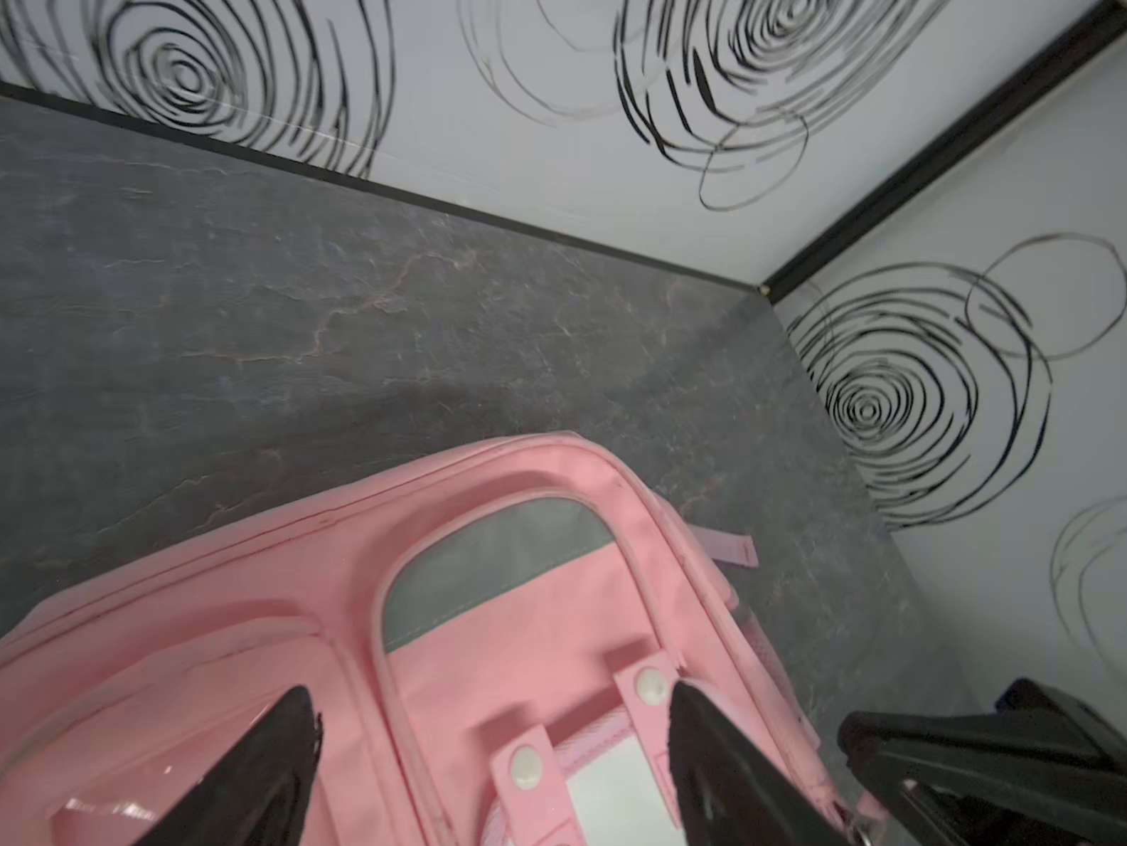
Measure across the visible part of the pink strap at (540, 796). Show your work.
Real size ≈ 2.4 cm
Endpoints: (504, 808), (566, 788)
Size in pixels = √((566 − 504)² + (808 − 788)²) = 65 px
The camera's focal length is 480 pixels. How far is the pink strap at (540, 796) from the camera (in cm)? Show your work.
Distance from the camera = focal length × real size / size in pixels = 480 × 2.4 / 65 = 17.7 cm
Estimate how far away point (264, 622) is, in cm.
18.4
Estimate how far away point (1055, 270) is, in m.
0.501
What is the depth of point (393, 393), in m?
0.340
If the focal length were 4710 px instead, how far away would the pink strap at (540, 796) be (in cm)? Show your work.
Distance from the camera = focal length × real size / size in pixels = 4710 × 2.4 / 65 = 173.9 cm
